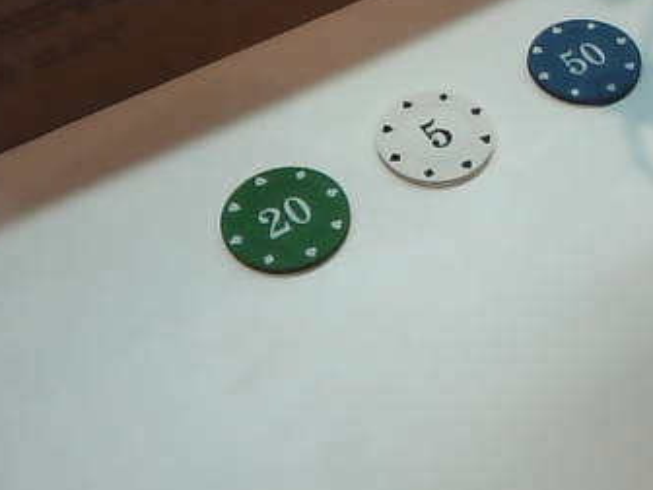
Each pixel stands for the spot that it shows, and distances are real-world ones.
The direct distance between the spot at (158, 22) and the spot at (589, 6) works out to 14.7 centimeters.
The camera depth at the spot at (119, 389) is 24.2 centimeters.
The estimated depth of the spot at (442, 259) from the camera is 25.3 centimeters.
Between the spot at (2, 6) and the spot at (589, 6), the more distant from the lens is the spot at (589, 6).
